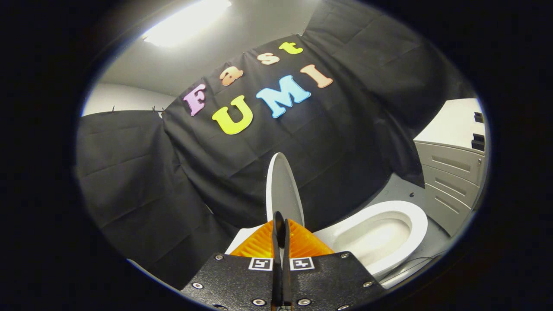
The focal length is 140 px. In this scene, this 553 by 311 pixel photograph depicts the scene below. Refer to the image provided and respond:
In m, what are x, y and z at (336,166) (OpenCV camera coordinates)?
(0.413, 0.048, 1.031)

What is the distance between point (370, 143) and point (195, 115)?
59.16 inches

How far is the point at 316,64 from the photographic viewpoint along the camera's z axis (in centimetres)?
98.3

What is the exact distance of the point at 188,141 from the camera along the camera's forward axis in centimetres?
94.7

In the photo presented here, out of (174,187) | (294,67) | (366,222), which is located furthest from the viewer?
(294,67)

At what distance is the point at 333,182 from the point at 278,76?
1.084 meters

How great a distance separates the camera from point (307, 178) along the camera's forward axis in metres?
1.024

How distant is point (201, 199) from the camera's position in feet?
3.141

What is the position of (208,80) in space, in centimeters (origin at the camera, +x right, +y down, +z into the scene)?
(-68.9, -85.1, 96.6)

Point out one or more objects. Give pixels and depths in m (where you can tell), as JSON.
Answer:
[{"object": "toilet lid", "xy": [283, 190]}, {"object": "grey cabinet", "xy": [449, 181]}, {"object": "black cloth wall", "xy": [142, 185]}, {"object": "open toilet bowl", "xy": [380, 235], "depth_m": 0.315}]

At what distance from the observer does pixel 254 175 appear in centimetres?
100.5

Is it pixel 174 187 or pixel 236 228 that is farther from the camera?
pixel 236 228

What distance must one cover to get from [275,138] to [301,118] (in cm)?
26.2

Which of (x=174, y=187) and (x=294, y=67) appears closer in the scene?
(x=174, y=187)

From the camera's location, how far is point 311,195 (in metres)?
1.032

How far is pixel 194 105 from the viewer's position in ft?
3.178

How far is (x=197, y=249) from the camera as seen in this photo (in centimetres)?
63.1

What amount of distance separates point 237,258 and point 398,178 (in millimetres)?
1521
